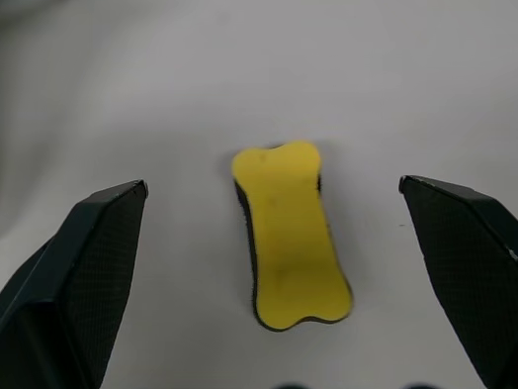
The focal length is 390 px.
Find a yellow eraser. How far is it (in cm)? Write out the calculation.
Location: (302, 285)
Opposite edges: (278, 148), (305, 320)
Apparent size = sqrt((305 - 278)**2 + (320 - 148)**2) = 174 px
Actual size ~ 6.6 cm
Depth = focal length * actual size / apparent size = 390 * 6.6 / 174 = 14.8 cm
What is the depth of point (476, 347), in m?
0.073
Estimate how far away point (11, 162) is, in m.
0.182
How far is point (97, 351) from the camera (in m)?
0.070
